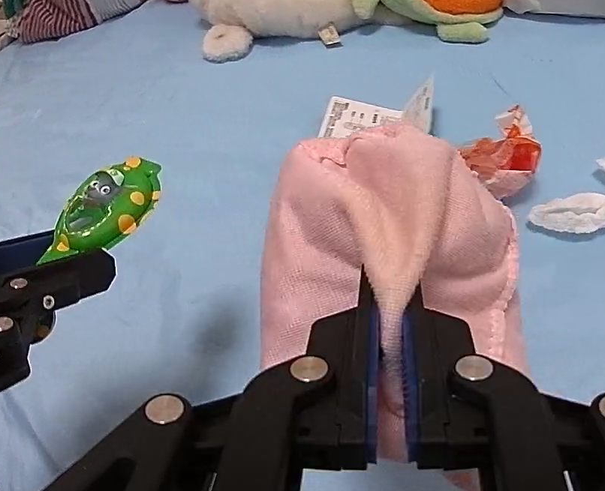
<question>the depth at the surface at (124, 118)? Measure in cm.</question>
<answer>52.8 centimeters</answer>
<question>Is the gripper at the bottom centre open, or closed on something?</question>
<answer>The gripper is closed on a fold of fabric.</answer>
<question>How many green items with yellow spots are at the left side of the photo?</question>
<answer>Just one</answer>
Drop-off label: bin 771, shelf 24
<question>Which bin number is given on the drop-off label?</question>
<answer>The drop-off label gives bin 771.</answer>
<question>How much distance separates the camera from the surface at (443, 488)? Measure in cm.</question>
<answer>22.4 centimeters</answer>
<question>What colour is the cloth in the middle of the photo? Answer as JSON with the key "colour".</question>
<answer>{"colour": "pink"}</answer>
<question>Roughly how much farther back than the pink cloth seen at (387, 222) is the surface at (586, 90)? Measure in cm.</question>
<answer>26.0 centimeters</answer>
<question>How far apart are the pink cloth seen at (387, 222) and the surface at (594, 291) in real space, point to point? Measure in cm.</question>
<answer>23.1 centimeters</answer>
